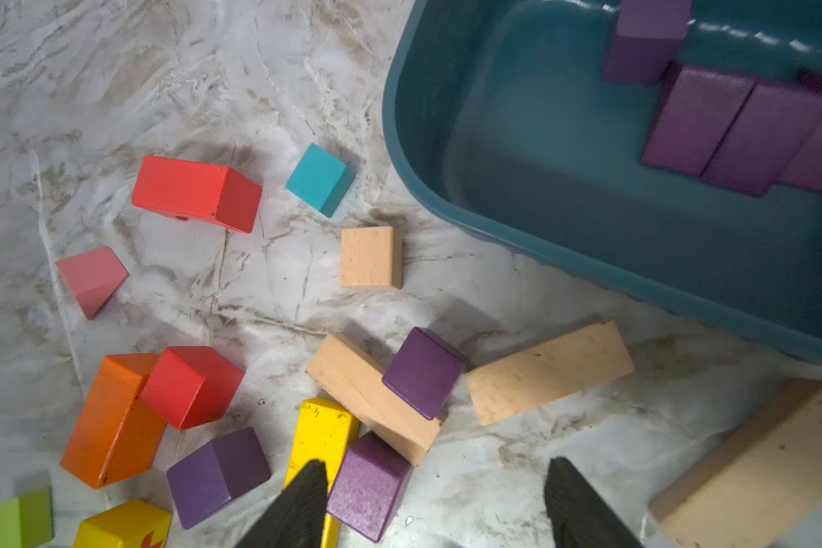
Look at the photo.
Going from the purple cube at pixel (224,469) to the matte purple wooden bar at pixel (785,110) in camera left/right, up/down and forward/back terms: 255 mm to the right, 156 mm up and 24 mm back.
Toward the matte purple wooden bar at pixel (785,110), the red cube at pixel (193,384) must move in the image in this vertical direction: up.
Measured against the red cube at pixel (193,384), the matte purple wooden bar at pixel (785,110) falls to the right in the image.
